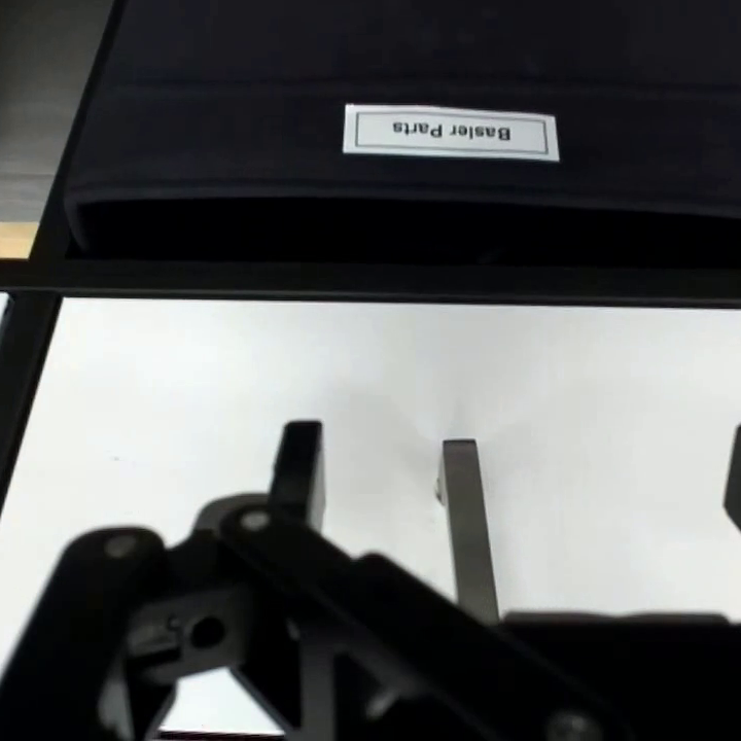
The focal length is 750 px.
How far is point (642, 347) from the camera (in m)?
0.304
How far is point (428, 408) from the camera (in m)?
0.293
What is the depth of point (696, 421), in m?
0.288
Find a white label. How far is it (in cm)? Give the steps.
Pixel: (389, 130)
Edge pixels: (345, 128), (556, 136)
Span in pixels = sqrt((556 - 345)^2 + (136 - 128)^2) = 211 px
True span: about 8.9 cm
Depth = focal length * true span / span in pixels = 750 * 8.9 / 211 = 31.6 cm
